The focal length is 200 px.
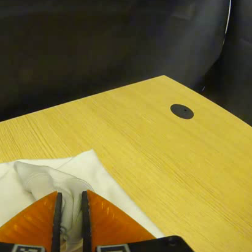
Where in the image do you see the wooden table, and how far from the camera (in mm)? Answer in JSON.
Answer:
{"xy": [187, 170], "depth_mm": 258}

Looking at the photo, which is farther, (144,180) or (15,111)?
(15,111)

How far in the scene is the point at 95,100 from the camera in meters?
0.351

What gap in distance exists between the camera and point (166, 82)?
480 mm

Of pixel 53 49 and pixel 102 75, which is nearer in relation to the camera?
pixel 53 49

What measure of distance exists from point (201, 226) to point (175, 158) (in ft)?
0.381

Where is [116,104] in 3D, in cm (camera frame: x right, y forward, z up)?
(-1.6, 35.3, 4.4)

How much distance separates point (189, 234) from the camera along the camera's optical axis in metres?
0.181

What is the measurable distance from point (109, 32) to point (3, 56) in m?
0.201

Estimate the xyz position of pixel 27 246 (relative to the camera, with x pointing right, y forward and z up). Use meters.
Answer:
(-0.036, 0.060, -0.059)

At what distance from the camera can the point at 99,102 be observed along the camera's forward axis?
34.9 cm

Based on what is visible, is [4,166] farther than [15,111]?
No

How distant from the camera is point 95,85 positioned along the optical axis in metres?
0.390

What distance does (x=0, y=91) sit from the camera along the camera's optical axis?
25.6 cm

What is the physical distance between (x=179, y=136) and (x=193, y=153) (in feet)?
0.135

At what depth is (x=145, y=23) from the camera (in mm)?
371

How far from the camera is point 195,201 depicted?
0.720 feet

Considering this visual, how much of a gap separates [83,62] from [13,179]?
0.258 m
